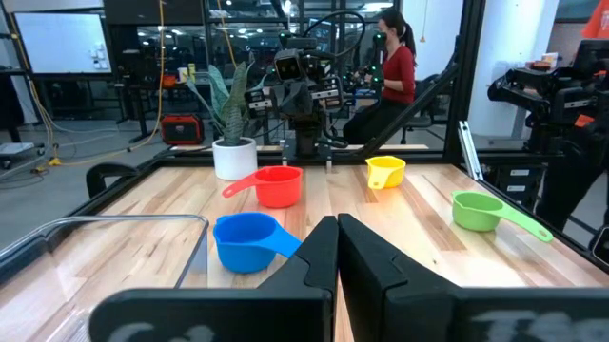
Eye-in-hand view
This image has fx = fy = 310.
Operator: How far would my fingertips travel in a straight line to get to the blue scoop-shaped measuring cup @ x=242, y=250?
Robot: 0.271 metres
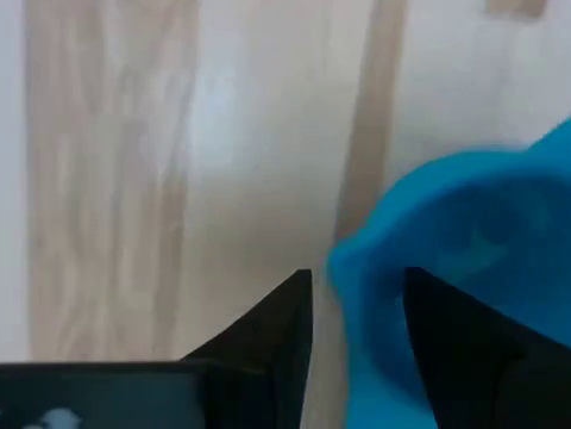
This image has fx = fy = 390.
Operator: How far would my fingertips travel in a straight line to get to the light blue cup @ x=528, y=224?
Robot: 0.053 metres
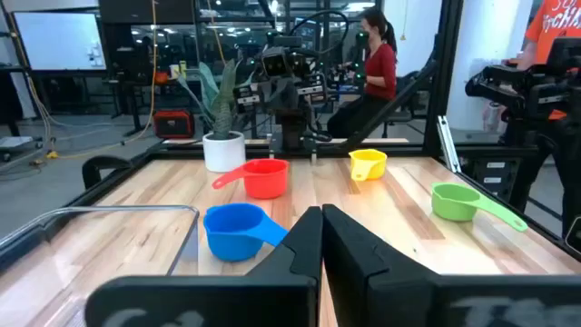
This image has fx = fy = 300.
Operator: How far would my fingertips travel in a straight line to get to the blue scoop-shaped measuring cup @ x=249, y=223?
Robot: 0.302 metres
